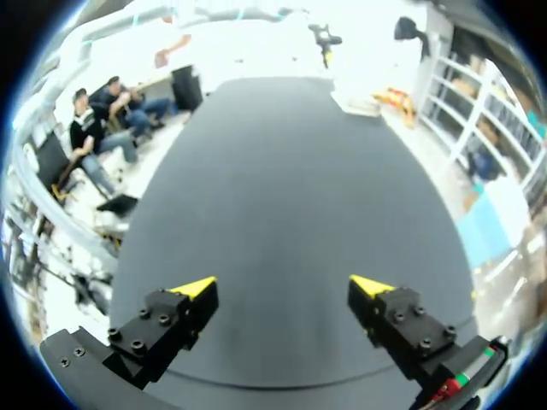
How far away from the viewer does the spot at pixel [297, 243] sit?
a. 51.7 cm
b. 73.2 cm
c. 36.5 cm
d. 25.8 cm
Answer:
d
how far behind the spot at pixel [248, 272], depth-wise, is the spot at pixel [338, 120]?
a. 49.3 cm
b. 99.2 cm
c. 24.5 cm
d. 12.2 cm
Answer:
c
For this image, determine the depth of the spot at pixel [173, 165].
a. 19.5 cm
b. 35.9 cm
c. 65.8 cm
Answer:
b
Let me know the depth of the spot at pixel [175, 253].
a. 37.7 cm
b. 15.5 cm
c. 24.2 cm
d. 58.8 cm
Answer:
c
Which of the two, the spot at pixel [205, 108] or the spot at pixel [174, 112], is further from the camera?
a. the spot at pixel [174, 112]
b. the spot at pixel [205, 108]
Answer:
a
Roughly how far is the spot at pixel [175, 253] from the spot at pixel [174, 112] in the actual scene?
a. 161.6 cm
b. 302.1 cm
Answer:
b
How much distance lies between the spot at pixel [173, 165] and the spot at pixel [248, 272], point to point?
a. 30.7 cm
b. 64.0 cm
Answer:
a
